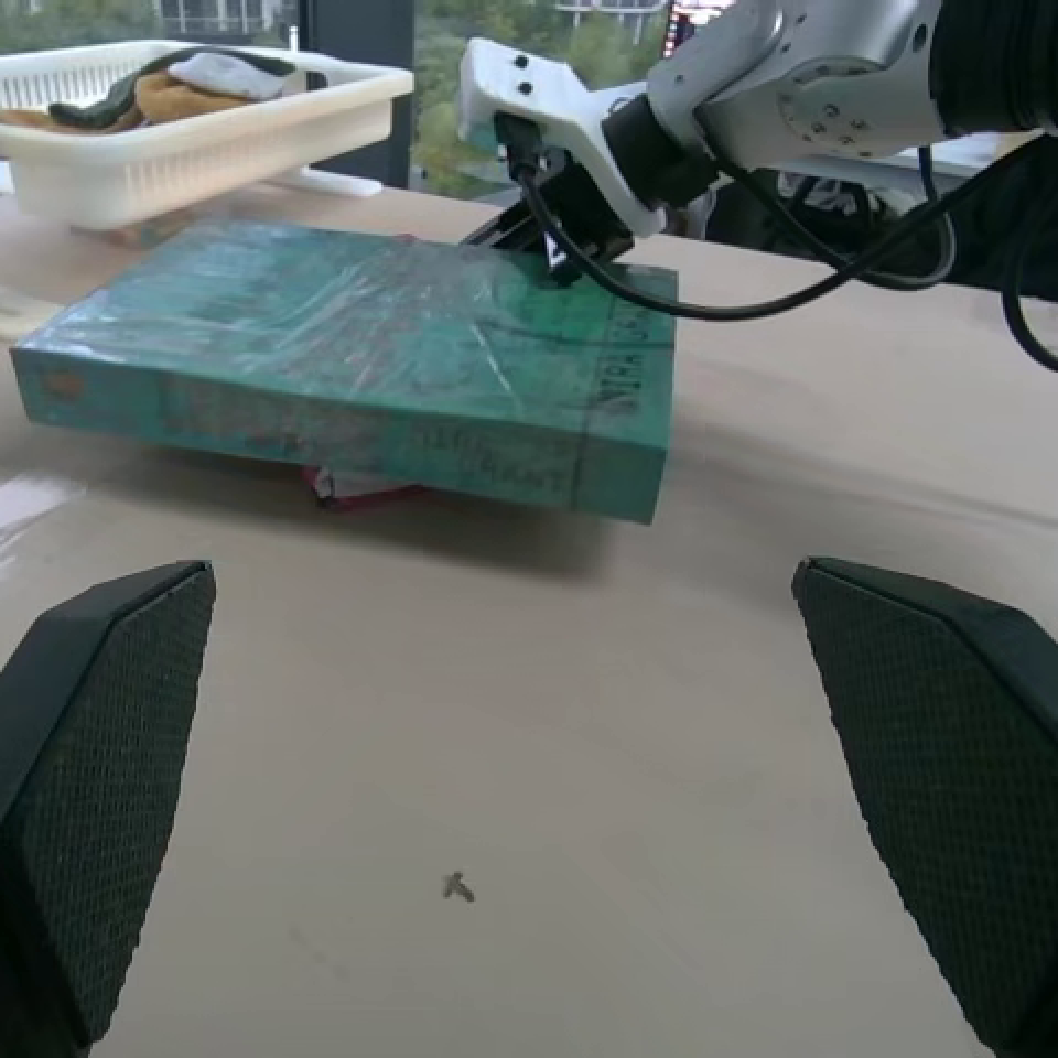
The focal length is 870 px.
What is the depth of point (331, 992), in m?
0.174
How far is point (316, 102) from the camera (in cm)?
53.0
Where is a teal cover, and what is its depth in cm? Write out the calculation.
Position in the image: (435, 364)
Edge pixels: (73, 304), (671, 403)
Span in the image = sqrt((671 - 73)**2 + (403 - 304)**2) = 606 px
Real span ~ 23.4 cm
Depth = focal length * real span / span in the image = 870 * 23.4 / 606 = 33.6 cm
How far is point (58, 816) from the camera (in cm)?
6.3
